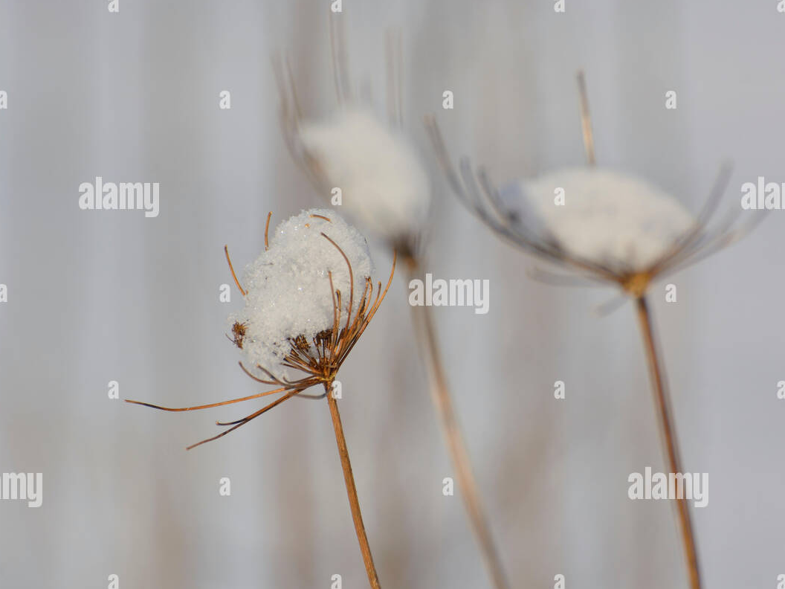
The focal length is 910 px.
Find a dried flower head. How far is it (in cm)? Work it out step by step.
Position in the image: (598, 218)
Endpoints: (450, 183), (734, 241)
Apparent size = sqrt((734 - 450)^2 + (241 - 183)^2) = 290 px
Actual size: about 5.5 cm
Depth = focal length * actual size / apparent size = 910 * 5.5 / 290 = 17.3 cm
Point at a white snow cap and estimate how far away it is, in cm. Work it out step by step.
Position in the image: (600, 215)
Endpoints: (499, 194), (689, 229)
Apparent size = sqrt((689 - 499)^2 + (229 - 194)^2) = 193 px
Actual size: about 3.7 cm
Depth = focal length * actual size / apparent size = 910 * 3.7 / 193 = 17.4 cm
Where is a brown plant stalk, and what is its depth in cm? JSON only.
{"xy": [317, 372], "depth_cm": 14.7}
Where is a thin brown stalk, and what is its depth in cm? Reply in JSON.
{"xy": [459, 447], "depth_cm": 17.5}
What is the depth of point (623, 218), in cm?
17.3
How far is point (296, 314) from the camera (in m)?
0.148
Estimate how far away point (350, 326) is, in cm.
14.9
